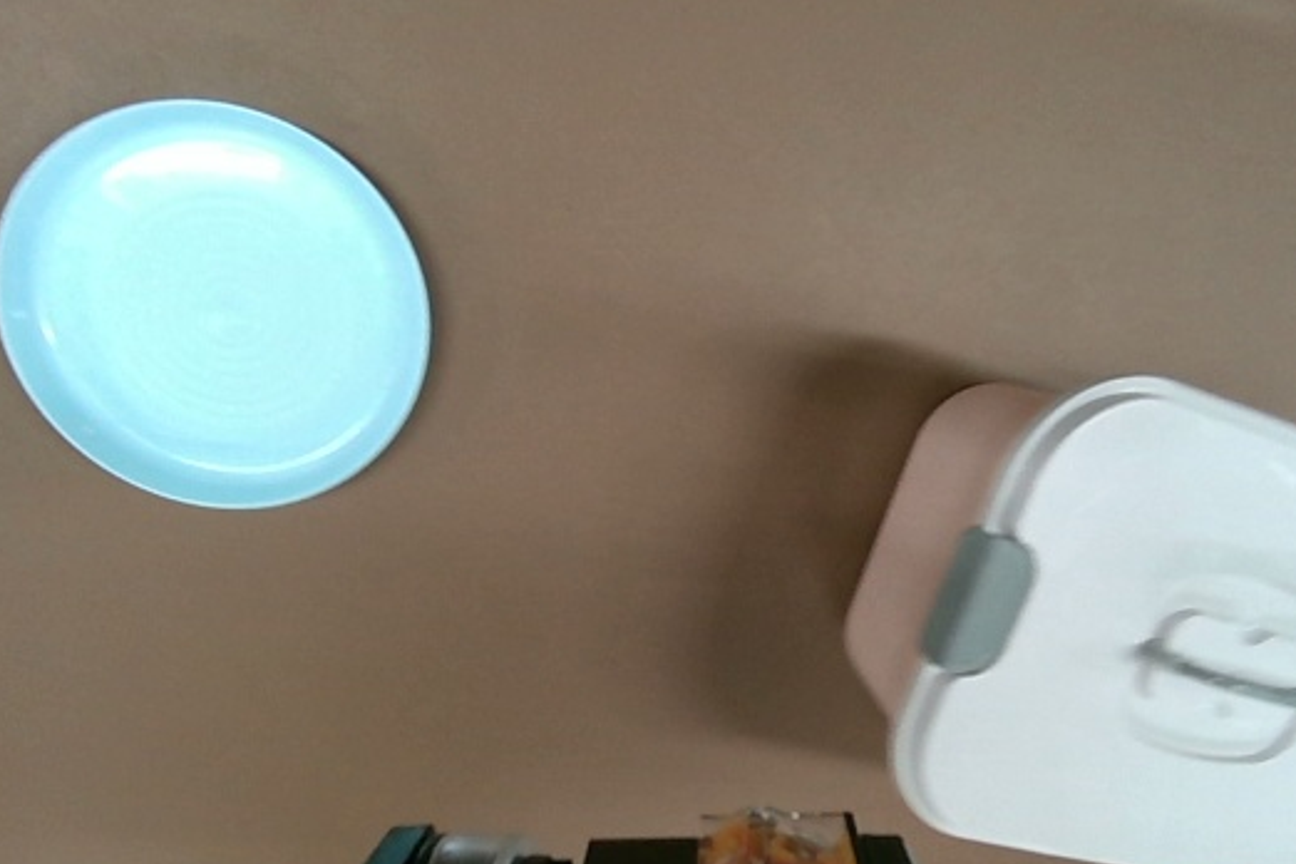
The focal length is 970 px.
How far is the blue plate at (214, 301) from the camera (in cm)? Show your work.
True span ~ 18.5 cm
Edges: (211, 103), (211, 507)
Apparent span = 507 - 103 = 404 px
Depth = focal length * true span / apparent span = 970 * 18.5 / 404 = 44.4 cm
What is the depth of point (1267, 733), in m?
0.500
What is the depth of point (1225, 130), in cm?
55.0
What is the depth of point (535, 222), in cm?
48.0
